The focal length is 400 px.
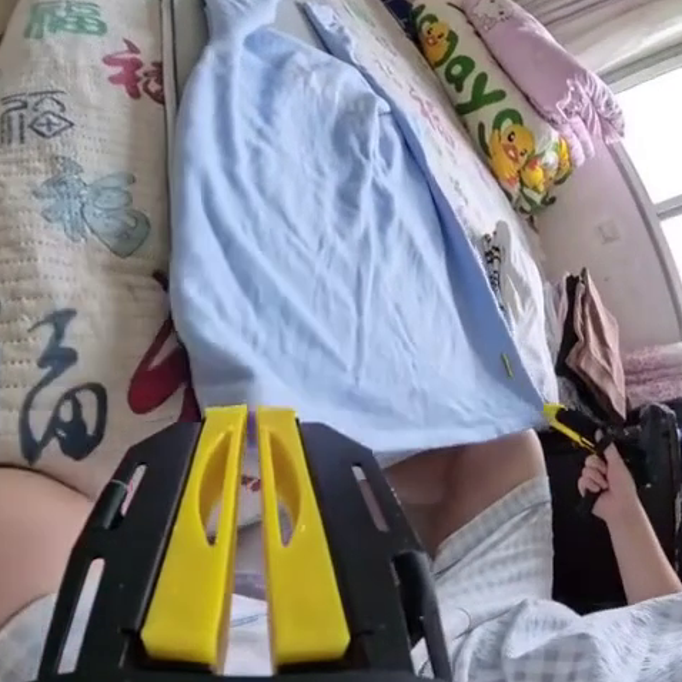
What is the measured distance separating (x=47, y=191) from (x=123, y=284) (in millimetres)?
105

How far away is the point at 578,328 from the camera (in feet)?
4.160

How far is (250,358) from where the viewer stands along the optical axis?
12.37 inches

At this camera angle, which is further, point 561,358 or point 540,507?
point 561,358

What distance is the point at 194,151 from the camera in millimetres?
343

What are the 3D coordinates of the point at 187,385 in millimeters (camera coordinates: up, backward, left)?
(-33, -286, 116)

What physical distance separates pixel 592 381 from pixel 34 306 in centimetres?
145.1

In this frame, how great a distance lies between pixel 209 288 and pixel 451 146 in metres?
1.238

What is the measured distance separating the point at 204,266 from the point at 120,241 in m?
0.075

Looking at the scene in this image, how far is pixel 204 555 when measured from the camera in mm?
67

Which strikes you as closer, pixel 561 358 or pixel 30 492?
pixel 30 492

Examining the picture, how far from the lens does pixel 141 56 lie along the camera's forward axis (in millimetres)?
391

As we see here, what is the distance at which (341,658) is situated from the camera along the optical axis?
5.4cm

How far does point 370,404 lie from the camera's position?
0.437 metres

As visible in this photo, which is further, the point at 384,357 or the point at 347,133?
the point at 347,133

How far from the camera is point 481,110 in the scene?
158.1 centimetres

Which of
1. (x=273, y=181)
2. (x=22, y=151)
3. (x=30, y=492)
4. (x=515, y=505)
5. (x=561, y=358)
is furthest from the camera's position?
(x=561, y=358)

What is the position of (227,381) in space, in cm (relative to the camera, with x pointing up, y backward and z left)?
(-3.0, -29.3, 8.6)

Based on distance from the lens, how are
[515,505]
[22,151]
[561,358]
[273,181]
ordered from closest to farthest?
1. [22,151]
2. [273,181]
3. [515,505]
4. [561,358]

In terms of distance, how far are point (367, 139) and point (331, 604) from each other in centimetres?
73.0

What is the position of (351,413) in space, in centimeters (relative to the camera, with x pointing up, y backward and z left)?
(-7.3, -40.9, -1.2)

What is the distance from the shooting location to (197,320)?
0.284m

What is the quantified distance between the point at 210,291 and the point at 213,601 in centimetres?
26.9
